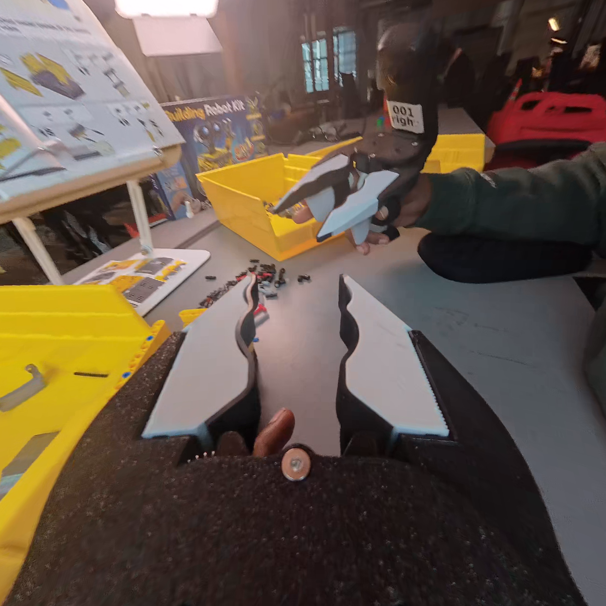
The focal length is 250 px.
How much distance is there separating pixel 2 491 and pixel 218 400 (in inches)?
8.88

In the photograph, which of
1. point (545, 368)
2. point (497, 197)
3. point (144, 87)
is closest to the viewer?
point (545, 368)

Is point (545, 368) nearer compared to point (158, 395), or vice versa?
point (158, 395)

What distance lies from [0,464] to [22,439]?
1.8 centimetres

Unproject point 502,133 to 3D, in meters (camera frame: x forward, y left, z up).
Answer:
(0.871, -0.685, 0.580)

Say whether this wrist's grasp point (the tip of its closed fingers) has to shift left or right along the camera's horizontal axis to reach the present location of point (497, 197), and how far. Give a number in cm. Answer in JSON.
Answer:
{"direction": "right", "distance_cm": 22.0}

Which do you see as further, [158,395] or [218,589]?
[158,395]

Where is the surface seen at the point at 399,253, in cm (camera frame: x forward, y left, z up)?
(38.4, -14.6, 7.5)

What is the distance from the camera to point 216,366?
7.9 centimetres

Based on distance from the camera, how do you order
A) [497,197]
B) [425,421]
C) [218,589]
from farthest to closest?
1. [497,197]
2. [425,421]
3. [218,589]

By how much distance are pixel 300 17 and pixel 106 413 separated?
17.937 ft

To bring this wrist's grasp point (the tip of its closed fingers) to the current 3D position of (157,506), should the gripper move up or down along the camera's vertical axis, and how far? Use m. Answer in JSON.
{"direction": "down", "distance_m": 0.051}

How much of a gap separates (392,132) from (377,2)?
6039 mm

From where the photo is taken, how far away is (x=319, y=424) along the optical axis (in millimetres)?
199

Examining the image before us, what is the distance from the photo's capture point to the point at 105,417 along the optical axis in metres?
0.064

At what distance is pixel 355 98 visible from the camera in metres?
3.884

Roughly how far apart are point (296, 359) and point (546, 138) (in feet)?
3.582

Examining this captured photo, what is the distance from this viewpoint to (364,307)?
10.7cm

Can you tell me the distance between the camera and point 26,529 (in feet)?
0.443

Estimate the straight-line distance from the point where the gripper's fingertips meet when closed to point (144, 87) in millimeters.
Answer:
432

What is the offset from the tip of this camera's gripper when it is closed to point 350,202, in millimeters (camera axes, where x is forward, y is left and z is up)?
(79, -43, 77)

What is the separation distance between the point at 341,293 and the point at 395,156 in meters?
0.193

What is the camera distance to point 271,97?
122.1cm

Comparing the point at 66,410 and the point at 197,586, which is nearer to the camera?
the point at 197,586

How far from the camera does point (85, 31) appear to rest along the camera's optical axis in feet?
1.060

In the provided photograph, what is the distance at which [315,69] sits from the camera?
381.6 centimetres

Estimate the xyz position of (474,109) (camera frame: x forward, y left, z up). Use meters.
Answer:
(2.977, -2.012, 2.260)
